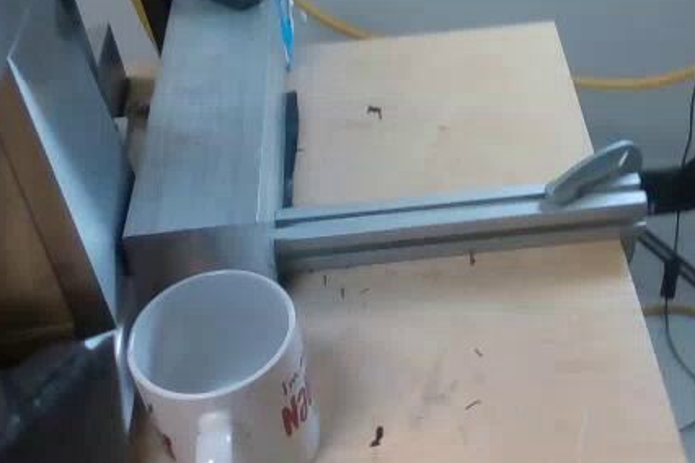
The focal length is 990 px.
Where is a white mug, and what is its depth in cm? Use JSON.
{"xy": [216, 352], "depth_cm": 53.4}
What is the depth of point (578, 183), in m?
0.638
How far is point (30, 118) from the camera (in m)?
0.467
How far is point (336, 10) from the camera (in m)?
1.469
